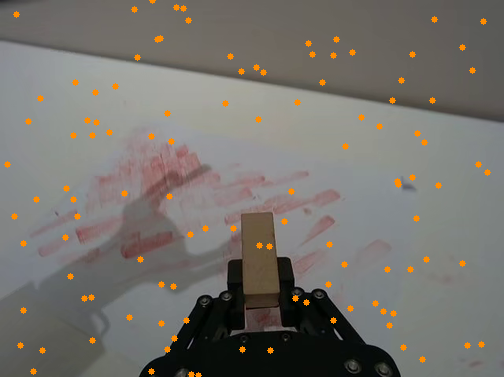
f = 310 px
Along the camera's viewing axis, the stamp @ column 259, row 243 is 0.164 meters out.
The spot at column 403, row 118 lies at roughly 0.304 meters from the camera.
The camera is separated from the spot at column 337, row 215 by 0.246 meters.
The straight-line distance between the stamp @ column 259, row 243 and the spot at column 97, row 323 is 0.140 meters.
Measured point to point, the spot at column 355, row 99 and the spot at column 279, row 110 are 0.082 meters apart.
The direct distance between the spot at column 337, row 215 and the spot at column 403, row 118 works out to 0.135 meters.
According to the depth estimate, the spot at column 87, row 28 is 0.434 meters from the camera.
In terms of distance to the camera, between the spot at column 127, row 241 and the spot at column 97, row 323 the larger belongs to the spot at column 127, row 241.
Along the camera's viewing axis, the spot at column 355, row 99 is 0.329 meters out.
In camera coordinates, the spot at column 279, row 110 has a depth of 0.332 meters.
